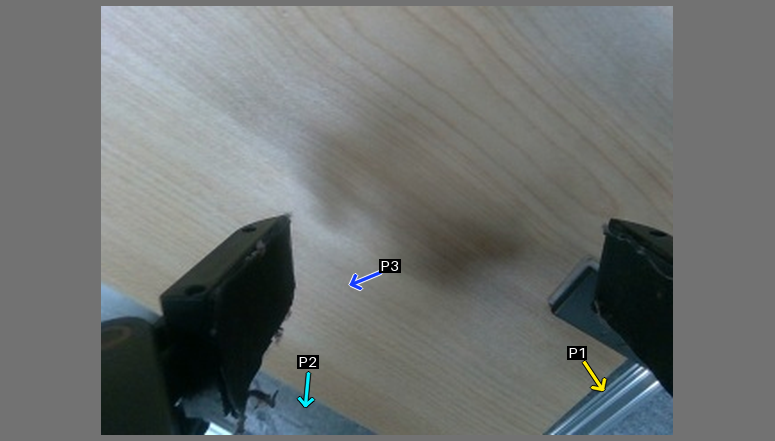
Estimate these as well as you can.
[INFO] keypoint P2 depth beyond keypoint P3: 20 mm
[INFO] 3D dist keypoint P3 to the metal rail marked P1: 102 mm
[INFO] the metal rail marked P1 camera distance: 141 mm
